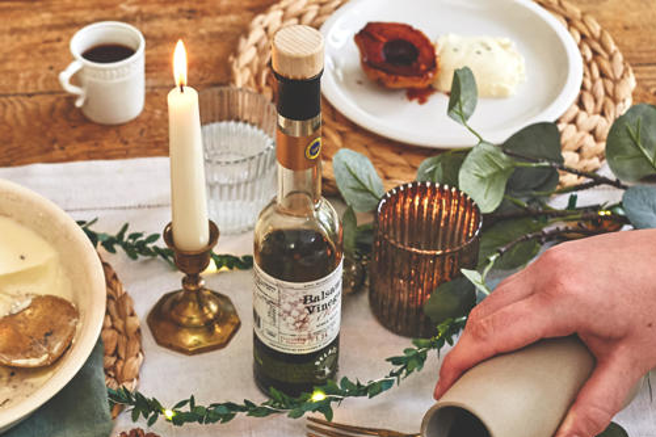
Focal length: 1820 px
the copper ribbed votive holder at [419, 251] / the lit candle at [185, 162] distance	17 centimetres
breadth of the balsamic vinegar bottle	5 centimetres
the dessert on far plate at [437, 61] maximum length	13 centimetres
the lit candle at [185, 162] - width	2 centimetres
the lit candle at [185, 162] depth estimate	120 centimetres
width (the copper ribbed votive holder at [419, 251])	7 centimetres
